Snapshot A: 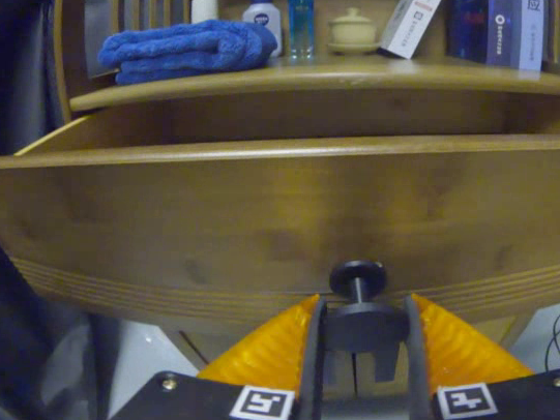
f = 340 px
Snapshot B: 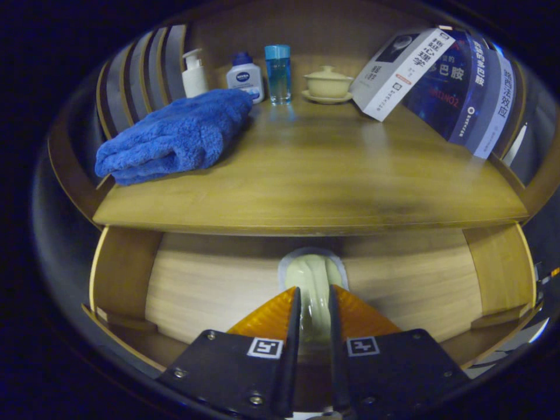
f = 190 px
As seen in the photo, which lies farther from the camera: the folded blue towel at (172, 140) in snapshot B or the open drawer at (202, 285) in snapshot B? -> the open drawer
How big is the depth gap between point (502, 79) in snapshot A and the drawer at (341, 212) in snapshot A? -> Looks like 8.7 cm.
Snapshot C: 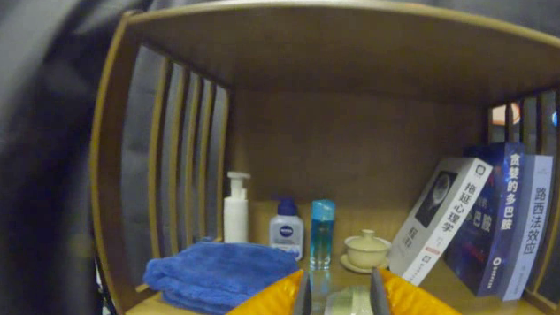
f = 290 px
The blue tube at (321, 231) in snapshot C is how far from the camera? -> It's about 48.1 cm away.
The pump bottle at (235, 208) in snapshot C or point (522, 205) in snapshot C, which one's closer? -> That would be point (522, 205) in snapshot C.
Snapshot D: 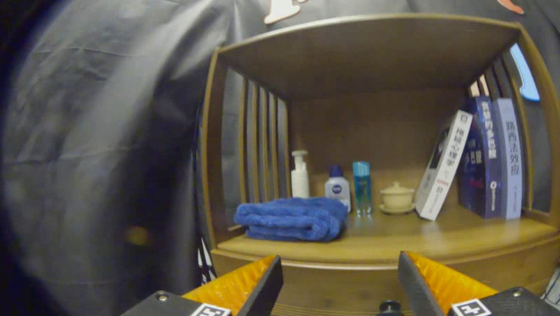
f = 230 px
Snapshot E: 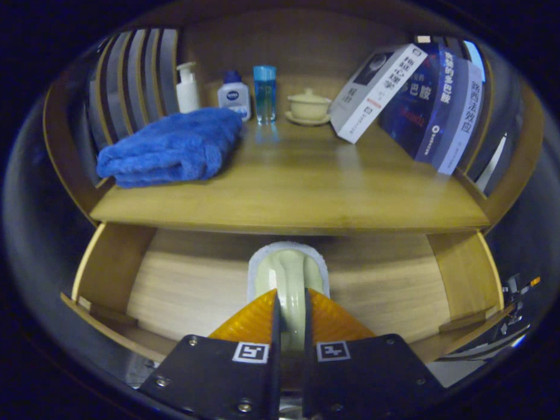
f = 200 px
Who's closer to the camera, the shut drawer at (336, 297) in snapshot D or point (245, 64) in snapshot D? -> Should be the shut drawer at (336, 297) in snapshot D.
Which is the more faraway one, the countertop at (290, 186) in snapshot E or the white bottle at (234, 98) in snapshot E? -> The white bottle is farther.
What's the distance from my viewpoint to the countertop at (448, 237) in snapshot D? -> Around 24.8 cm.
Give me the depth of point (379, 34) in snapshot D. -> The camera is 31.3 cm from point (379, 34) in snapshot D.
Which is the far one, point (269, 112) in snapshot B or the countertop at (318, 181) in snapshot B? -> Point (269, 112) in snapshot B is further.
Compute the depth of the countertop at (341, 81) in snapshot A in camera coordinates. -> 23.8 cm from the camera.
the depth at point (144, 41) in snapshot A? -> Its depth is about 29.3 cm.
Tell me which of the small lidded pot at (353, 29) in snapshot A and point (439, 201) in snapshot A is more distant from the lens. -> Farther: the small lidded pot at (353, 29) in snapshot A
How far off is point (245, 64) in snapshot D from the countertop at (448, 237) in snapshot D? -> Best guess: 51.9 cm.
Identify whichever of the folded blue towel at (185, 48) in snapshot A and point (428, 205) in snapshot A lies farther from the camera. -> Farther: the folded blue towel at (185, 48) in snapshot A
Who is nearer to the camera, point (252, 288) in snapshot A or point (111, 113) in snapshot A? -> Point (252, 288) in snapshot A is nearer the lens.
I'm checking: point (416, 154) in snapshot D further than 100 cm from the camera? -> No.
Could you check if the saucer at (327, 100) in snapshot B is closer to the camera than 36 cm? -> Yes.
